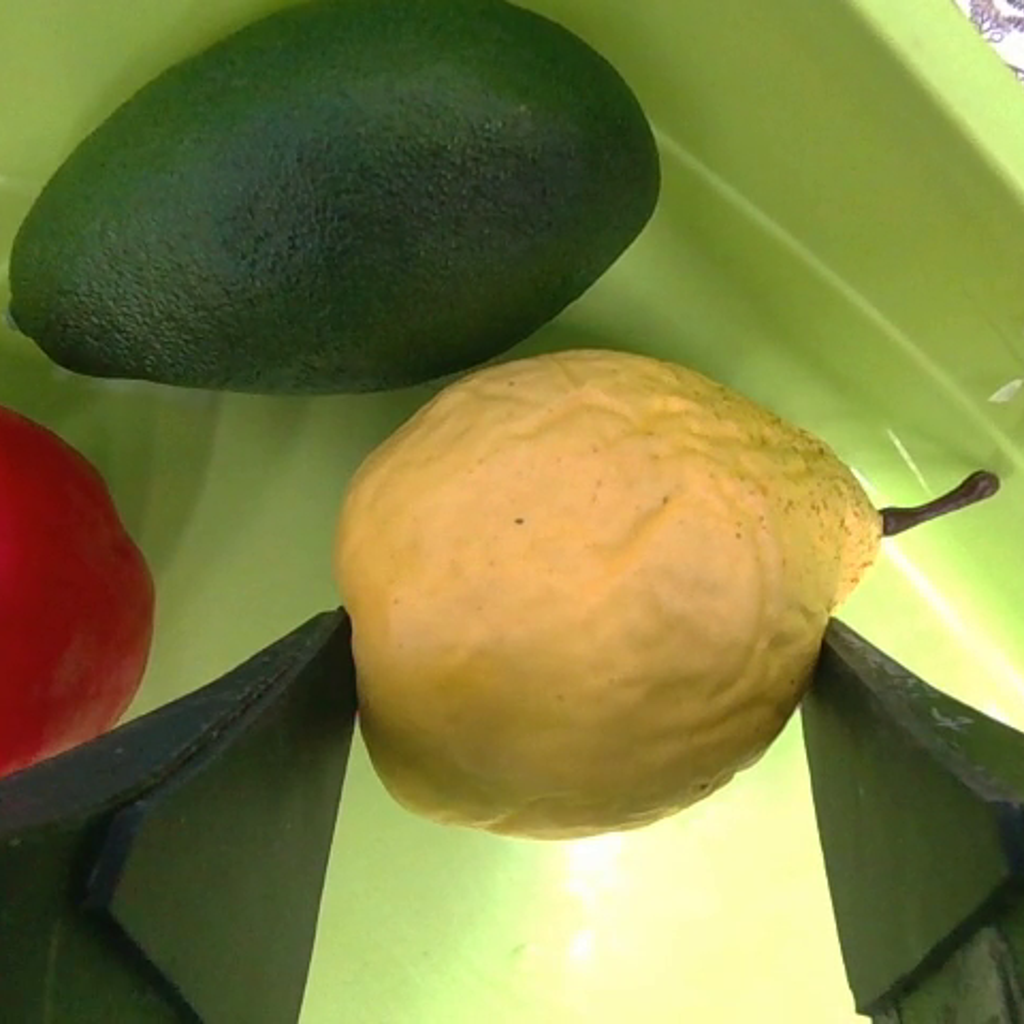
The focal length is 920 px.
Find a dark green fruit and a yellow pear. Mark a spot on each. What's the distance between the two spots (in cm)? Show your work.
Dark green fruit: at (363, 190), depth ≈ 12.1 cm
Yellow pear: at (609, 534), depth ≈ 11.1 cm
Offset across the image ≈ 5.5 cm
Depth offset = 12.1 − 11.1 = 1.0 cm
Distance = √(offset across the image² + depth offset²) = √(5.5² + 1.0²) = 5.6 cm
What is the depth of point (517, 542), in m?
0.112
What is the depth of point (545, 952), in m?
0.190
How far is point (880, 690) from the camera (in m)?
0.109
